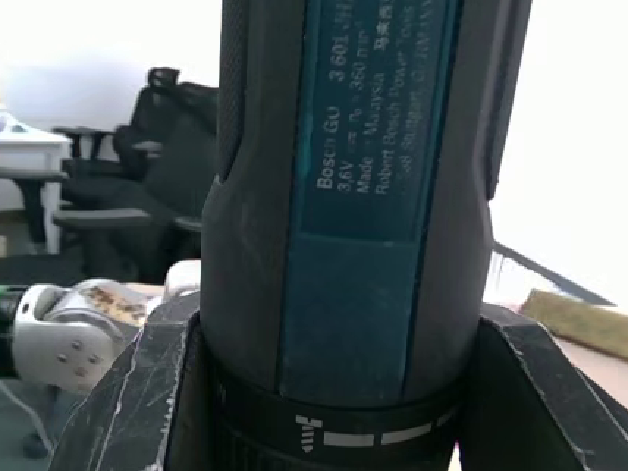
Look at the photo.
Q: The spot at pixel column 451, row 364 — depth?
A: about 7.4 centimeters
Q: What's the distance to the spot at pixel column 223, row 363 from the camera position?
A: about 7.4 centimeters
Q: Distance of the spot at pixel column 571, row 376 from the lens?
A: about 6.9 centimeters
Q: distance camera the spot at pixel column 338, row 342
A: about 6.8 centimeters
Q: From where this photo was taken, how far away is the spot at pixel column 391, row 348?
A: about 6.8 centimeters
Q: What's the depth to the spot at pixel column 493, row 385?
A: about 7.5 centimeters
Q: How far is the spot at pixel column 245, row 282 from me, looking through this camera?
A: about 6.8 centimeters
